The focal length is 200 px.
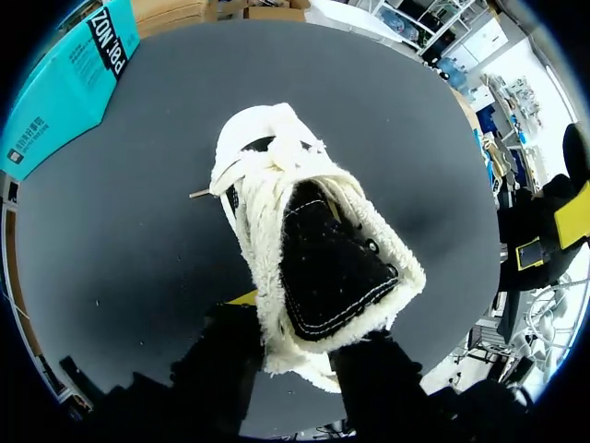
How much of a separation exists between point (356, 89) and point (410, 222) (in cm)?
20.0

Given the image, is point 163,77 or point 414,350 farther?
point 414,350

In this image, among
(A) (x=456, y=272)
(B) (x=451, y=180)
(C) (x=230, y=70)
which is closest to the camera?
(C) (x=230, y=70)

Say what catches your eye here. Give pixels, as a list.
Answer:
- white laces (251, 160)

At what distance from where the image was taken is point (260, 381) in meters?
0.142

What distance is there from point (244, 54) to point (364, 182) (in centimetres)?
24.3

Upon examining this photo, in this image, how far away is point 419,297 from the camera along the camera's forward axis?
0.660 feet

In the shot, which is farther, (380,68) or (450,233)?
(380,68)

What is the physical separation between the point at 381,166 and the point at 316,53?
0.213m

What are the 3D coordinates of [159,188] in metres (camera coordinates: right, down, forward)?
(-0.131, -0.027, 0.150)

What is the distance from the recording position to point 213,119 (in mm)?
173

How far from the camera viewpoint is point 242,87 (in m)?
0.188

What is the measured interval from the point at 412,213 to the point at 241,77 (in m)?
0.275

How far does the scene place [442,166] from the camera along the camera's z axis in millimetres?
254

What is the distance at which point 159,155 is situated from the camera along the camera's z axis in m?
0.154

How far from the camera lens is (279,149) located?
103 millimetres

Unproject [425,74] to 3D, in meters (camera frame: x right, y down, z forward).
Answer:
(0.343, -0.382, 0.326)

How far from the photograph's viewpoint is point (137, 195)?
14.3cm
